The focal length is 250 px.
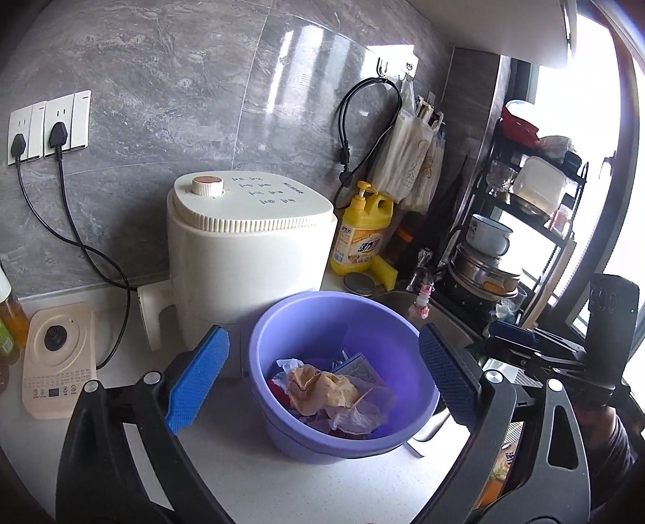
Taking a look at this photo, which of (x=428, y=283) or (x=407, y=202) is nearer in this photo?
(x=428, y=283)

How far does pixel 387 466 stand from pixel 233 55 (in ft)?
2.154

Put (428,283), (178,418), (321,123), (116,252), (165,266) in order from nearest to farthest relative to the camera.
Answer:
(178,418), (116,252), (165,266), (321,123), (428,283)

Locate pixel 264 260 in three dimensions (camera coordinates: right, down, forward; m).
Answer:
(-0.056, 0.002, 0.237)

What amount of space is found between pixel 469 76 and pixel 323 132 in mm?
540

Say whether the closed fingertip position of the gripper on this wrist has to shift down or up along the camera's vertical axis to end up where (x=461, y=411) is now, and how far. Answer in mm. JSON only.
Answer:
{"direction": "down", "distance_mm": 20}

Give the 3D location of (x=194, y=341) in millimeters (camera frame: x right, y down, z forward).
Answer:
(-168, 110, 284)

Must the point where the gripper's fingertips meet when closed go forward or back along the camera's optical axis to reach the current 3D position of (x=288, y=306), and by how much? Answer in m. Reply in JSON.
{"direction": "forward", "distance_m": 0.135}

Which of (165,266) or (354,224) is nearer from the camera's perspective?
(165,266)

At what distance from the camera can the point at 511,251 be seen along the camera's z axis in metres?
0.584

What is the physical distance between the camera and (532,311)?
45.5cm

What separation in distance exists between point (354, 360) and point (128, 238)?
41.0 cm

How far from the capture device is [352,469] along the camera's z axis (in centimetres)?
24.0

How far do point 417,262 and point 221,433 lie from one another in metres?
0.586

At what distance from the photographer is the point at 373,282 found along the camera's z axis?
0.627 metres

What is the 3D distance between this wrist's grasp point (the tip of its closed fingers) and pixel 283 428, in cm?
10.1

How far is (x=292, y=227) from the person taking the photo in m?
0.243

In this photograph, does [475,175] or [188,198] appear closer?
[188,198]

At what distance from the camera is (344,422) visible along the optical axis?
0.213m

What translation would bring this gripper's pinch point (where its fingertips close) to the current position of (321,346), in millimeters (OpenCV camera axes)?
(0, 87, 201)

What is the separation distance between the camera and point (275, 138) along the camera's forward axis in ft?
1.355

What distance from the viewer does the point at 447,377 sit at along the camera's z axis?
81mm

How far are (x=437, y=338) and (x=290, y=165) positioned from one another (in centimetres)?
44.5

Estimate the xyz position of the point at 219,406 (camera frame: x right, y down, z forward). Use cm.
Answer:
(-14.4, 20.7, 28.2)

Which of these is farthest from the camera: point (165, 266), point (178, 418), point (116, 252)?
point (165, 266)

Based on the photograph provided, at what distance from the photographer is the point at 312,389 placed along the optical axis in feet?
0.801

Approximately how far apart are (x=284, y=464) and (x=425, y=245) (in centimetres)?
64.8
